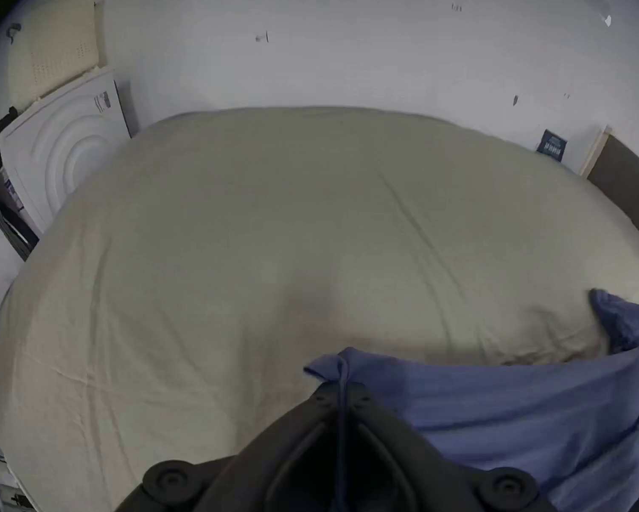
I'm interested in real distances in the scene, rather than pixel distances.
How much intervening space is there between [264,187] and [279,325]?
0.754 feet

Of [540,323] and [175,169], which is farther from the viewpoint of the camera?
[175,169]

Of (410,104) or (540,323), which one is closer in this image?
(540,323)

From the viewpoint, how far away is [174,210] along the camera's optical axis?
0.331 meters

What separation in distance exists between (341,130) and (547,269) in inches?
20.85

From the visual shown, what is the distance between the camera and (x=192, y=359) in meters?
0.187

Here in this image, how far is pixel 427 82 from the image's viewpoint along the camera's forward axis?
0.677m

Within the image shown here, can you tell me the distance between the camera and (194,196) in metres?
0.351

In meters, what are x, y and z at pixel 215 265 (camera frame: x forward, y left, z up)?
(0.257, 0.118, -0.008)

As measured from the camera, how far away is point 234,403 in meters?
0.164

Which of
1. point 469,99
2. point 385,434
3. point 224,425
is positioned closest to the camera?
point 385,434

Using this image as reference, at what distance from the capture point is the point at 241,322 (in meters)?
0.212

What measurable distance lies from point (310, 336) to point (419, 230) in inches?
7.75

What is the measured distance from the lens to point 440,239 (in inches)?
11.20

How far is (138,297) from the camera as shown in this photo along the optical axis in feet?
0.754

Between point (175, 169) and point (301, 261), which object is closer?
point (301, 261)

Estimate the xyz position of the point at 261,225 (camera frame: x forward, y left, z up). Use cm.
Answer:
(29.8, 7.3, 3.9)

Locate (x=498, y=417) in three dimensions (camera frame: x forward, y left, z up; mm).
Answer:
(132, -149, -132)

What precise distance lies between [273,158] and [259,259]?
0.253 meters

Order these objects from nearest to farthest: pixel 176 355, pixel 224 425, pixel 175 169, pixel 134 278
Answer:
pixel 224 425
pixel 176 355
pixel 134 278
pixel 175 169

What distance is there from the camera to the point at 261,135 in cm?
52.7

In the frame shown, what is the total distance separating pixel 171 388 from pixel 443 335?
0.846 feet

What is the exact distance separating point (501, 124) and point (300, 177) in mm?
942
